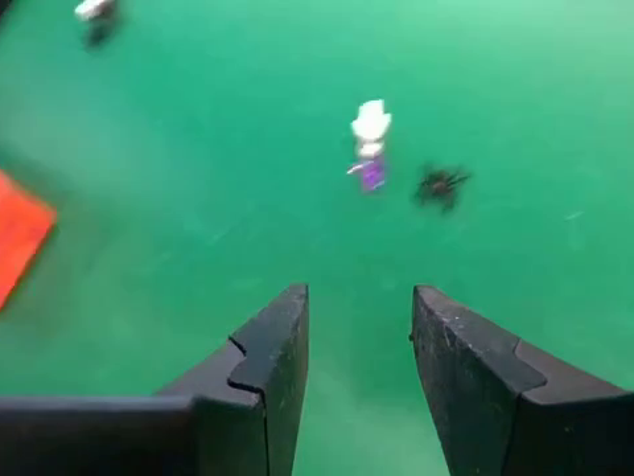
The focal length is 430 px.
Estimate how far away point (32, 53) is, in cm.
40.5
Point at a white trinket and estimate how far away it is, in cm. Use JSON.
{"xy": [370, 122], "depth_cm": 27.1}
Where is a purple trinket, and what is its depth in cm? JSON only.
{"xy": [369, 172], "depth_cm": 26.8}
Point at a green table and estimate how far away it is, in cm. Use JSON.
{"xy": [596, 107], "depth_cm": 23.8}
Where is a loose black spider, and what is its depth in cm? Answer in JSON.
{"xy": [440, 185], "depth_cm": 25.4}
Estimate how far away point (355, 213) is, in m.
0.27
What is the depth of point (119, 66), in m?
0.36
